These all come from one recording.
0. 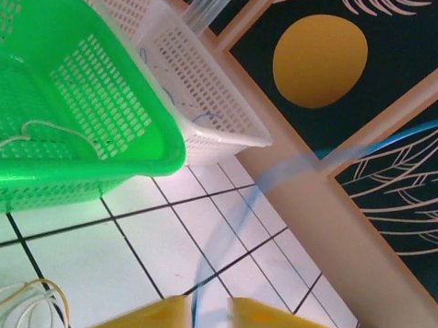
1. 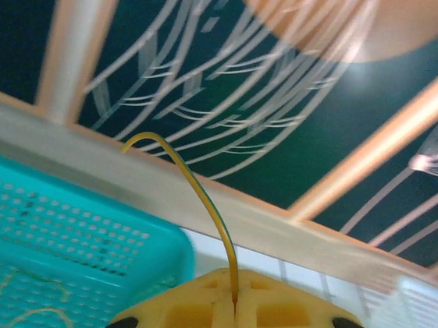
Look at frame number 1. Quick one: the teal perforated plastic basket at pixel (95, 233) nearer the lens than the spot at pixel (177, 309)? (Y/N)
N
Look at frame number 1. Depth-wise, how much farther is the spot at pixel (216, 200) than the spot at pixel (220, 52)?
It's 14.0 centimetres farther away.
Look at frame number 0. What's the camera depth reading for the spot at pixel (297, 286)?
55.1 centimetres.
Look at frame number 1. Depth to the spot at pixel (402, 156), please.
38.5 centimetres from the camera.
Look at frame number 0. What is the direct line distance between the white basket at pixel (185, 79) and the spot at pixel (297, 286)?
Best guess: 39.2 centimetres.
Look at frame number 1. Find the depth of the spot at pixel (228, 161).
The depth is 39.1 centimetres.
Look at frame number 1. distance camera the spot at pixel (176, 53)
I'd say 29.9 centimetres.
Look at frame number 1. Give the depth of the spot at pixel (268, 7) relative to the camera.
Maybe 27.1 centimetres.
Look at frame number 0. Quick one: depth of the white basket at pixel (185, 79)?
It's roughly 65.2 centimetres from the lens.
